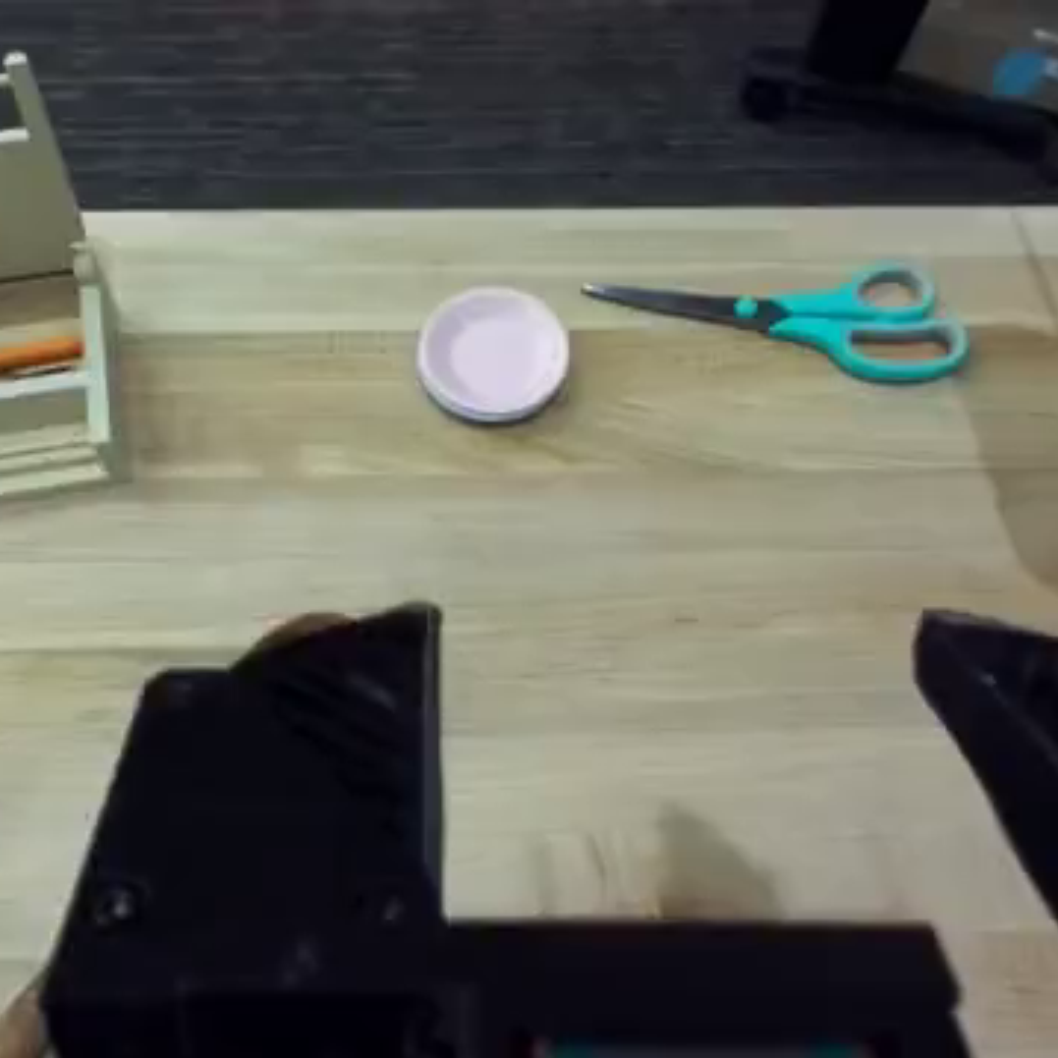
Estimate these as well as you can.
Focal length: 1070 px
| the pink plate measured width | 7.9 cm |
